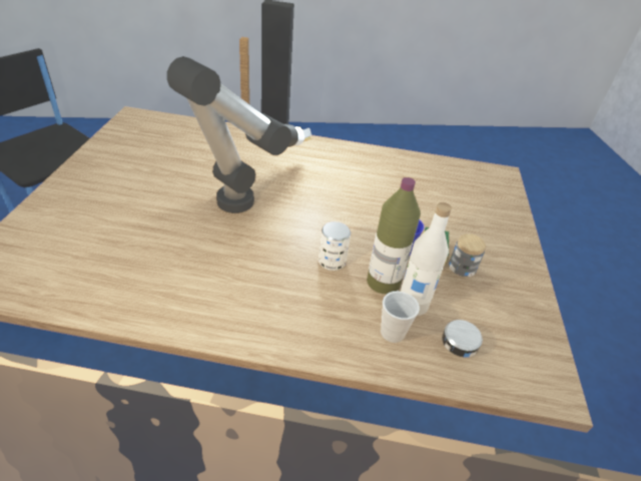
| distance between the can at (334, 246) and the cup at (400, 309) | 0.22 m |
| the bottle at (394, 238) distance from viewpoint | 1.07 m |
| distance from camera to the can at (334, 246) | 1.18 m |
| viewer distance to the cup at (400, 309) | 1.09 m |
| point (475, 421) distance from viewpoint | 1.96 m |
| point (468, 241) observed depth | 1.23 m |
| depth reading for point (331, 236) | 1.17 m |
